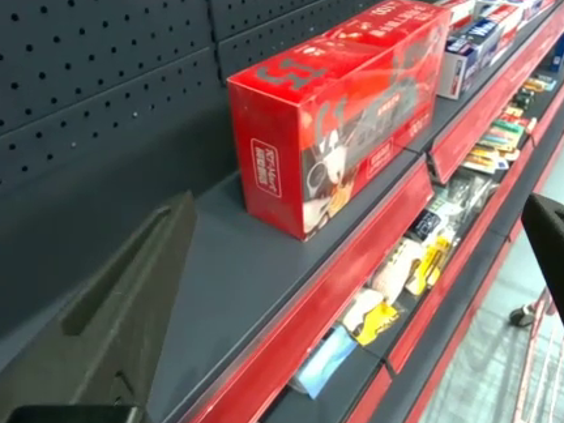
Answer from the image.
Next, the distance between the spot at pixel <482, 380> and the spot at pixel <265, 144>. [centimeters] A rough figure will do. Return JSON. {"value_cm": 119}
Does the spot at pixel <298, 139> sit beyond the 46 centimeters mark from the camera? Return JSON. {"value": false}
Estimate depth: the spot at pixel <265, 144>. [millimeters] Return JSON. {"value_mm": 321}
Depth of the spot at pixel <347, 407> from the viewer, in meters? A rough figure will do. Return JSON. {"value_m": 0.68}
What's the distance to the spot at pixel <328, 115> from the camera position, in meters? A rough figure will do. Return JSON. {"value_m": 0.30}
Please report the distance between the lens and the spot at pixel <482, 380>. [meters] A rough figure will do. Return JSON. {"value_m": 1.19}
